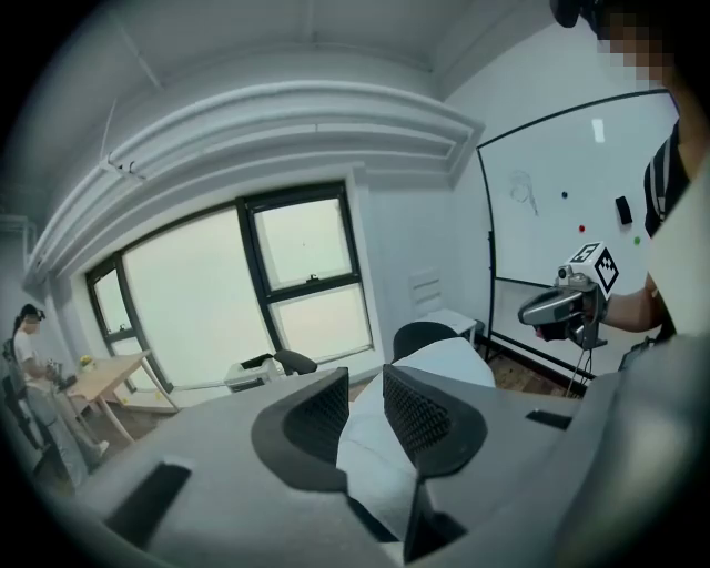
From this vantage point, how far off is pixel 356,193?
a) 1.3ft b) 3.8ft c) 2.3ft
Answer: b
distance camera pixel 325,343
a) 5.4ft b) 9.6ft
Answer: a
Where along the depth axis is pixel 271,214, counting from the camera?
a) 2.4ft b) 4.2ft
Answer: b
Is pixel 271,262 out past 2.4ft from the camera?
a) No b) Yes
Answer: b
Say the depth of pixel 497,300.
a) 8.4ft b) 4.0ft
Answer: b
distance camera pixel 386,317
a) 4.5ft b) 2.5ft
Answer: a
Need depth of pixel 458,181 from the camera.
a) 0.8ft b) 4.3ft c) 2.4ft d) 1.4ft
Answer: b
